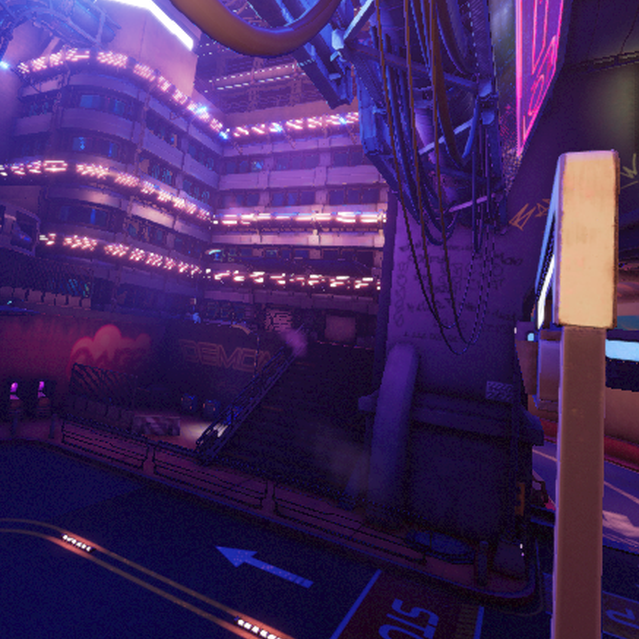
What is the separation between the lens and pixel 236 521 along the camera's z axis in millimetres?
15893

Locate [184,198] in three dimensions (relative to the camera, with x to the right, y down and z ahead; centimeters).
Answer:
(-1030, -931, 3376)

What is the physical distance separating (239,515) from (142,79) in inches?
1097

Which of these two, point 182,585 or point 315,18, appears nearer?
point 315,18

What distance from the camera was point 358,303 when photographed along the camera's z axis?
33296 millimetres

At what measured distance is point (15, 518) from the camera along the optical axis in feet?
43.7

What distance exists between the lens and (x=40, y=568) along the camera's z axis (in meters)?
11.2

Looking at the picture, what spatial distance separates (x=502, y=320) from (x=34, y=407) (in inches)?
897

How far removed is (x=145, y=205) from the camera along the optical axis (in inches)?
1220

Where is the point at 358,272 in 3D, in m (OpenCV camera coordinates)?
(2.58, -3.45, 33.13)

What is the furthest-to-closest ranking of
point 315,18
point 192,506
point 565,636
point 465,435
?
point 465,435 > point 192,506 > point 315,18 > point 565,636

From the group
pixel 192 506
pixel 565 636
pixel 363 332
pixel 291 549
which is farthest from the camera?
pixel 363 332

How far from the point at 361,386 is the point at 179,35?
30.0 meters

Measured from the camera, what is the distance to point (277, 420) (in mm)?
23443

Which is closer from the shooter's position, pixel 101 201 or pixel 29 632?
pixel 29 632

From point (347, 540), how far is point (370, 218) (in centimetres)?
2237

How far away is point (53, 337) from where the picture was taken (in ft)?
82.2

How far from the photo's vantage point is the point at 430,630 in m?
11.9

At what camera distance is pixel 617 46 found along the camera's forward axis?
1441 cm

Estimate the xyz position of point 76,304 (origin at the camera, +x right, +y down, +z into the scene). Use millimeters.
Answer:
(-14557, -912, 26432)

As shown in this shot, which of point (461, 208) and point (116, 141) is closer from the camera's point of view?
point (461, 208)

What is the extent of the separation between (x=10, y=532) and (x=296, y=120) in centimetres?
3224

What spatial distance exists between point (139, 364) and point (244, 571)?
864 inches
